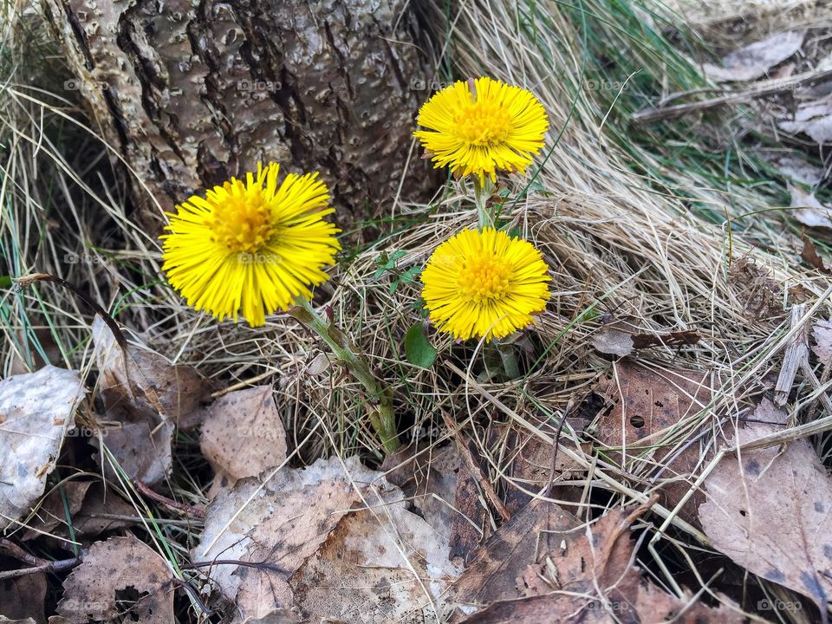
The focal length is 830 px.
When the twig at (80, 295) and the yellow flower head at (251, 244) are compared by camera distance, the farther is the twig.
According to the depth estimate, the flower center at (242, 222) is 5.2 inches from the camera.
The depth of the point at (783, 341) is 6.2 inches.
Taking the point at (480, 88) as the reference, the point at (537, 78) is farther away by 2.2 inches.
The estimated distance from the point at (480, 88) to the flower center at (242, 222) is 2.0 inches.
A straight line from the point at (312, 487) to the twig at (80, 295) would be 2.4 inches long.
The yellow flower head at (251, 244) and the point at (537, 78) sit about 4.1 inches from each other.
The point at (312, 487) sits 6.3 inches from the camera.
